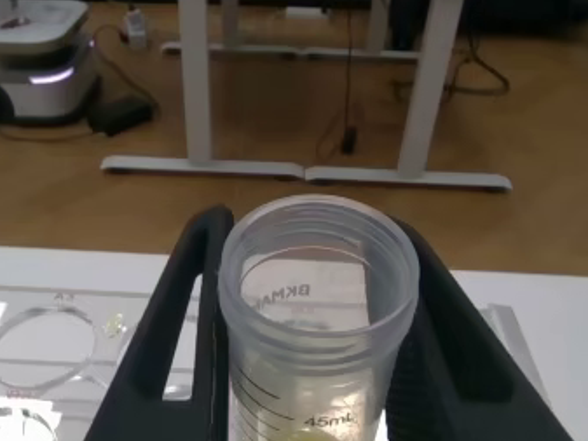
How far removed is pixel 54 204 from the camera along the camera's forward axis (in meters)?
1.514

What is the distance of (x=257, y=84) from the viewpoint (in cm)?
219.3

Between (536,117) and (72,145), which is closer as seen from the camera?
(72,145)

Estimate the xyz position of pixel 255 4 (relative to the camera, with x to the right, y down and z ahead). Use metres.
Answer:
(-0.209, -1.136, 3.049)

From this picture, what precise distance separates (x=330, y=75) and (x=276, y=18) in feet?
2.424

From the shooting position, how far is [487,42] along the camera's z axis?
2664 millimetres

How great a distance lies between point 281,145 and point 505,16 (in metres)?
1.467

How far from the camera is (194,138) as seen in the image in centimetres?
158.8

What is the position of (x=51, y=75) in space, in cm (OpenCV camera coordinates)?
(-77.2, -45.9, 177.4)

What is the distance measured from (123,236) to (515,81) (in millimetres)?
1699

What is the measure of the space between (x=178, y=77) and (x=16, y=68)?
62.0cm

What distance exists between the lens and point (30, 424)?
198 millimetres

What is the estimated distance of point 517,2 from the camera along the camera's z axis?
264.4 cm

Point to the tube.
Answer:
(323, 370)

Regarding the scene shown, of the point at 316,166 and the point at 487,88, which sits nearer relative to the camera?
the point at 316,166

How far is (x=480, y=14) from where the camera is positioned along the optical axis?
8.900ft

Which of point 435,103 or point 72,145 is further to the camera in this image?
point 72,145

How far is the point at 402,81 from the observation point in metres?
2.281
